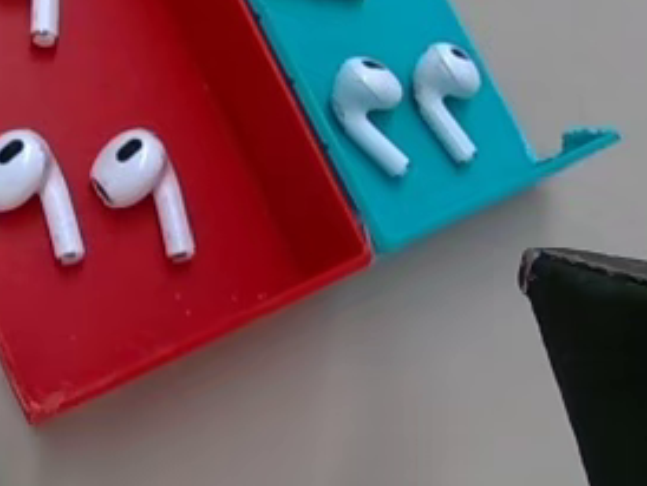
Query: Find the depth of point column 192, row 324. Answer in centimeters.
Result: approximately 20.4 cm
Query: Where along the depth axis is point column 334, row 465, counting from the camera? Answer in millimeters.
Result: approximately 214 mm
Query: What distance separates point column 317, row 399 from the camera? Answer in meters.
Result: approximately 0.216 m
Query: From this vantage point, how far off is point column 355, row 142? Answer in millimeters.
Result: approximately 232 mm
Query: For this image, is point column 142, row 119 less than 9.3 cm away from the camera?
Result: no
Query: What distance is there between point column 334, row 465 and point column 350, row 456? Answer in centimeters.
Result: approximately 0.5 cm
